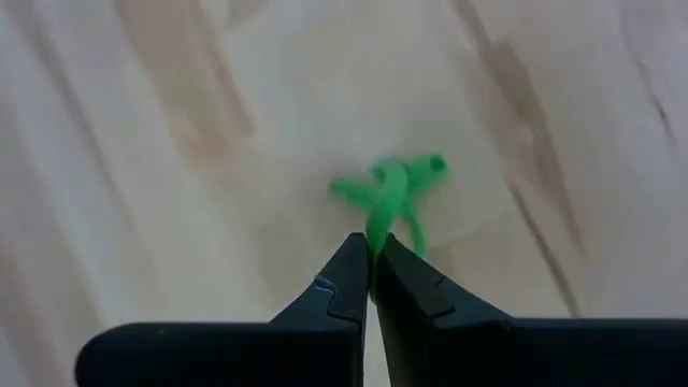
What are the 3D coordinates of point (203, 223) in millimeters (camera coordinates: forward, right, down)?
(177, -70, 15)

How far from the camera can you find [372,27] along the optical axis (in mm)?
149

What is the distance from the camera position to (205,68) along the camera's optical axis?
17.1 cm

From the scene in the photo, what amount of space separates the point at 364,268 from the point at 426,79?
9.6 cm

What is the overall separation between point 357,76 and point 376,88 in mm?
10

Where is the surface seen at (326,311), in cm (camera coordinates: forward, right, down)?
(6.1, -0.3, 2.1)

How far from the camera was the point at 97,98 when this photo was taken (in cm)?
18.9

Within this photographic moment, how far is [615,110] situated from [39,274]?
306mm

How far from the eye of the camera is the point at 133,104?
0.601 ft

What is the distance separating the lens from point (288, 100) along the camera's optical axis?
0.161 m

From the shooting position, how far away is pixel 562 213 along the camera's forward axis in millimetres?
136

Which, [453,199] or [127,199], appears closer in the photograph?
[453,199]

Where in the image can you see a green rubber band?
(389, 194)

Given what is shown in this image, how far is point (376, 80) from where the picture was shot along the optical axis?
0.150 metres

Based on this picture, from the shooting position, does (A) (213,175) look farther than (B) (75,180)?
No

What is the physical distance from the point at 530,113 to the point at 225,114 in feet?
0.443

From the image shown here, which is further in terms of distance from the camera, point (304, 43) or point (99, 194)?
point (99, 194)

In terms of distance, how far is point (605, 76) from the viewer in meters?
0.129
